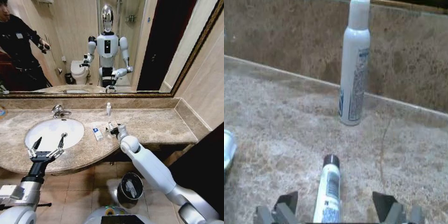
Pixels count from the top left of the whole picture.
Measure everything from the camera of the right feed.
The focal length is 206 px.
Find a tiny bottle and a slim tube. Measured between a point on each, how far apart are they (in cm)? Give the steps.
Tiny bottle: pixel (353, 62), depth: about 28.6 cm
Slim tube: pixel (328, 189), depth: about 21.9 cm
Difference in the image plane: about 12.5 cm
Depth difference = 28.6 - 21.9 = 6.7 cm
Total distance = sqrt(difference in the image plane^2 + depth difference^2) = sqrt(12.5^2 + 6.7^2) = 14.2 cm
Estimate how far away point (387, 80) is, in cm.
37.6
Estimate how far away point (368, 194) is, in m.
0.240
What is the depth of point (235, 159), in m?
0.268
